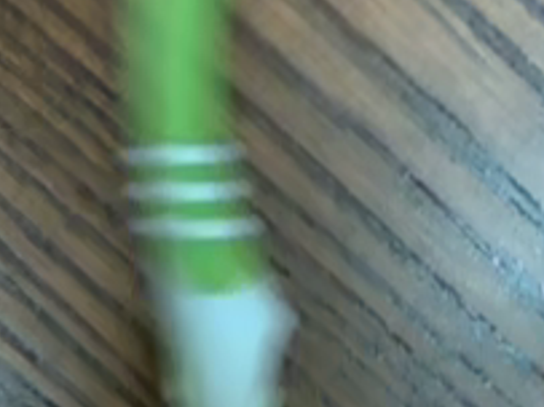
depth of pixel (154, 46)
Around 9.0 centimeters.
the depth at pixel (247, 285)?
Around 9.2 centimeters.
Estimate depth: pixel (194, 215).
Around 9.1 centimeters.
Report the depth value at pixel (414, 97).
Around 9.2 centimeters.
